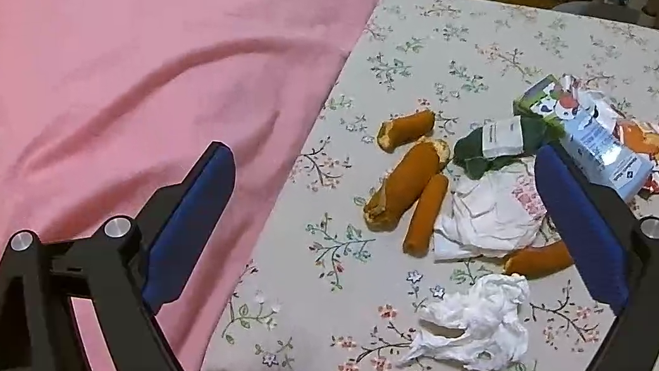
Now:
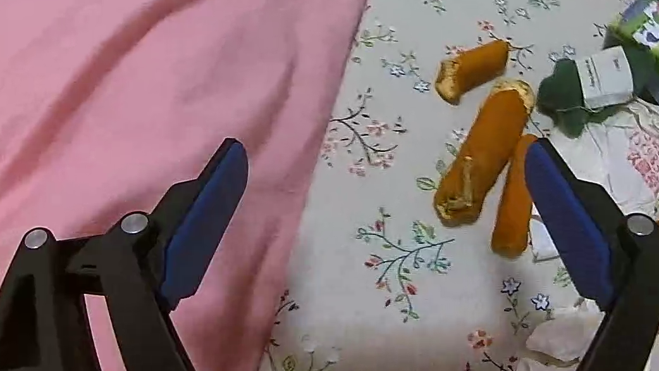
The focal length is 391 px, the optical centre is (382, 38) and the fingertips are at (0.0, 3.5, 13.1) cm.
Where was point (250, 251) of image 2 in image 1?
[230, 233]
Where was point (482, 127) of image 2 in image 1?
[404, 167]
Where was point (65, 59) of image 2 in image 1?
[103, 86]
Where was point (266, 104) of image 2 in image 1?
[255, 136]
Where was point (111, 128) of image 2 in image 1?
[145, 133]
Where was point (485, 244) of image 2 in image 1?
[398, 245]
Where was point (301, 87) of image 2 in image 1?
[281, 130]
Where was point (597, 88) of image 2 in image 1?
[494, 143]
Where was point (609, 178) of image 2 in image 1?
[496, 205]
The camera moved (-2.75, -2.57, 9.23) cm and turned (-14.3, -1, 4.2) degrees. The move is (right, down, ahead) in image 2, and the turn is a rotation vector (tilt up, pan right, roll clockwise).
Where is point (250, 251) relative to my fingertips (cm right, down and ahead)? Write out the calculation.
Match in image 1: (230, 233)
Lens distortion: large, but it has little effect on this depth
Without the rotation = (230, 233) rotated by (14.3, 1, -4.2) degrees = (261, 131)
Disparity in y = 131 - 251 = -120 px
Pixels from centre = 131 - 38 = 93 px
Depth = (focal length * move down - pixels from centre * move ahead) / disparity = (391 * (-2.57) - 93 * 9.23) / (-120) = (-1004.87 - 858.39) / (-120) = -1863.26 / (-120) = 15.5 cm
Right of the camera ≈ -6.1 cm
Down from the camera ≈ 9.9 cm
From the fingertips = (right, down, depth) - fingertips = (-6.1, 9.9, 15.5) - (0.0, 3.5, 13.1) = (-6.1, 6.4, 2.4) cm
Would closing now pinch that exact spot? no
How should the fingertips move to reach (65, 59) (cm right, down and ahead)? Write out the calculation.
Match in image 1: (103, 86)
Lens distortion: too large to triangulate
Estimated depth ≈ 15.7 cm
Right of the camera ≈ -16.9 cm
Down from the camera ≈ 1.1 cm
From the fingertips = (right, down, depth) - fingertips = (-16.9, 1.1, 15.7) - (0.0, 3.5, 13.1) = (-16.9, -2.4, 2.6) cm
Would closing now pinch that exact spot? no
